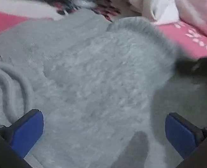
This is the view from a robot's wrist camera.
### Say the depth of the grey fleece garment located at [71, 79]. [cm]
About 18.4 centimeters from the camera.

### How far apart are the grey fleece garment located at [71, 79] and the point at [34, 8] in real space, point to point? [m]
Looks like 0.122 meters.

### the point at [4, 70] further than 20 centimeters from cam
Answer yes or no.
no

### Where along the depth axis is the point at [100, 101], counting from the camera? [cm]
Close to 18.5 centimeters.

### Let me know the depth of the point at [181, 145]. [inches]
4.8 inches or so.

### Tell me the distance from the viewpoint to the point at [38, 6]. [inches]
10.3 inches from the camera.

